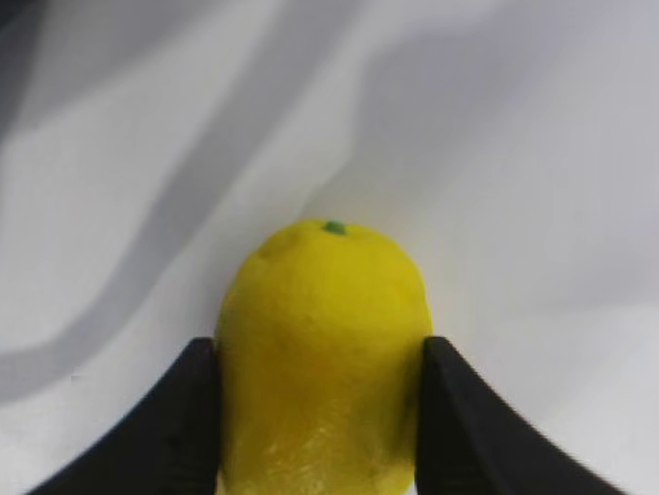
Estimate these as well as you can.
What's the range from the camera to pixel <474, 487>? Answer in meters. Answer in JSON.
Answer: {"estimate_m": 0.079}
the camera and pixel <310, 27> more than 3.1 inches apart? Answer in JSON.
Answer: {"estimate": true}
